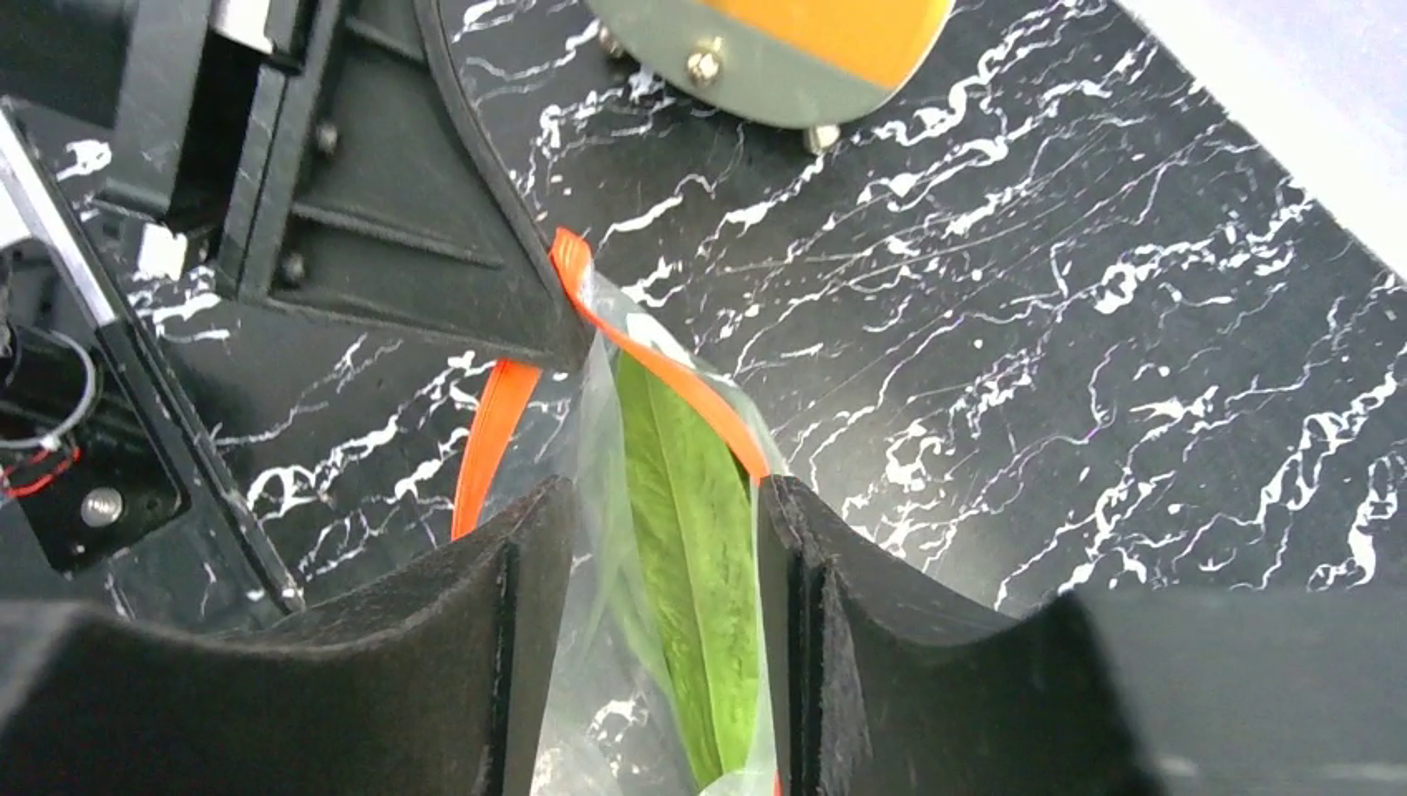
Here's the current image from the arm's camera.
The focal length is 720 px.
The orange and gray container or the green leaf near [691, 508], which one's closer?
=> the green leaf
